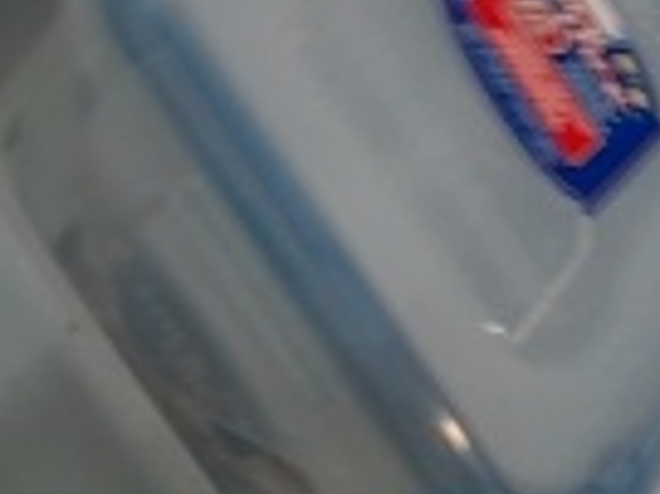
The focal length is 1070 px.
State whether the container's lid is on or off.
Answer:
on
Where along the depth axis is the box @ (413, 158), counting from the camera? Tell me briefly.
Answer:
4.8 inches, roughly.
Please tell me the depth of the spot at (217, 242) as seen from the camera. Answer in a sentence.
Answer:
I'd say 4.4 inches.
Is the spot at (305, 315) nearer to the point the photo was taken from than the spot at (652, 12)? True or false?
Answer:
true
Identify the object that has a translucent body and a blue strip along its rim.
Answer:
It looks like a plastic storage container with a lid.
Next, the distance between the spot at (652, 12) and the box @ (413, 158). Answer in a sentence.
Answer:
They're about 2.6 inches apart.
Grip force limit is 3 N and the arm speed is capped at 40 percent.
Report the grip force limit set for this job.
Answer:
The grip force limit is 3 N.
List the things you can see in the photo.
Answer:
A translucent lidded container with a blue rim and a blue and red label, resting on a pale surface.
